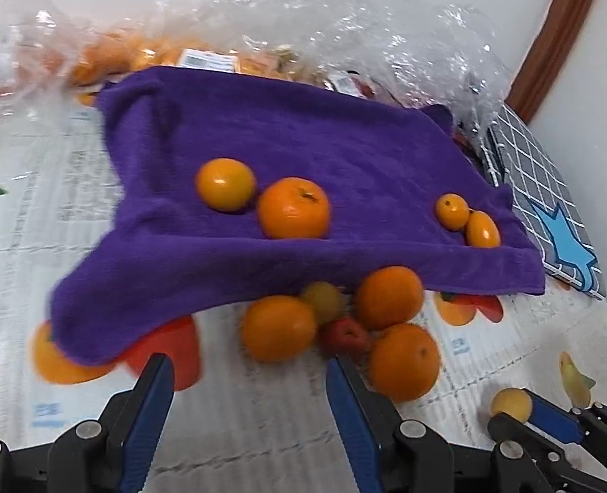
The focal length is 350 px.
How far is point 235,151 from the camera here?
0.262 meters

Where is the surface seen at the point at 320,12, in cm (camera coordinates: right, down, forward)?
(3.2, -28.9, 36.7)

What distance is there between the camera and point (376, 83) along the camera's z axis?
0.386 m

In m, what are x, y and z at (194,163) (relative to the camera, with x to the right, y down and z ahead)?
(-0.076, -0.060, 0.237)

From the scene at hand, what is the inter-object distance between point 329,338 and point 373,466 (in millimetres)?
104

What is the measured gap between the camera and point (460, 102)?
15.99 inches

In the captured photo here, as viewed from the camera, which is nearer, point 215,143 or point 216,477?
point 216,477

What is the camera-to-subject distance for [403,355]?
163mm

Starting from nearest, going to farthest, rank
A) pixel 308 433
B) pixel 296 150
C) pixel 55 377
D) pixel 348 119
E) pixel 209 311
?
pixel 55 377 → pixel 308 433 → pixel 209 311 → pixel 296 150 → pixel 348 119

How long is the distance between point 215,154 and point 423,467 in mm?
240

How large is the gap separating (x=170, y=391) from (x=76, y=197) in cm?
15.2

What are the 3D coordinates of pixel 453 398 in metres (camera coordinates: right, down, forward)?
(0.097, 0.091, 0.191)

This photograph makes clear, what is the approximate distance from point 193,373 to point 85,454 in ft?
0.302

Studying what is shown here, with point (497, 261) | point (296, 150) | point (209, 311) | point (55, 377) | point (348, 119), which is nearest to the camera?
point (55, 377)

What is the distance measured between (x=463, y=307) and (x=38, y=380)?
0.891 ft

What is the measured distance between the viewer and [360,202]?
275 mm

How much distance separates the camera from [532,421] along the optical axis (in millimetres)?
168

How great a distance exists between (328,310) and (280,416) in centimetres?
5.8

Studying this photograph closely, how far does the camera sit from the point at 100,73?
0.283 m

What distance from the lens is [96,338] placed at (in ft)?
0.420

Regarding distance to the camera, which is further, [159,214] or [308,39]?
[308,39]

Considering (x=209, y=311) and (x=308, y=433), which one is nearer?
(x=308, y=433)

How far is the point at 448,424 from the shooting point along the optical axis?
0.178 meters
